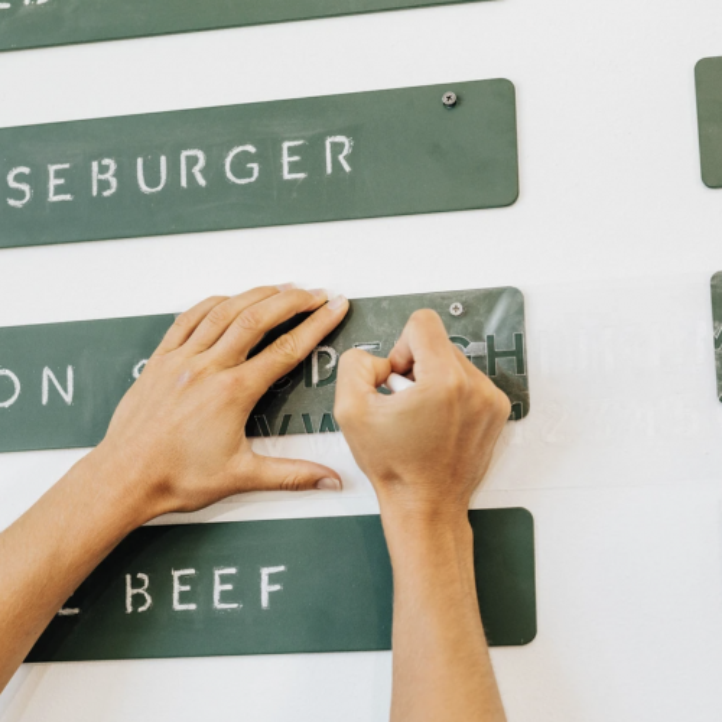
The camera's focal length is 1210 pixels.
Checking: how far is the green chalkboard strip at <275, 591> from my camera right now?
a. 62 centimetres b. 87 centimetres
b
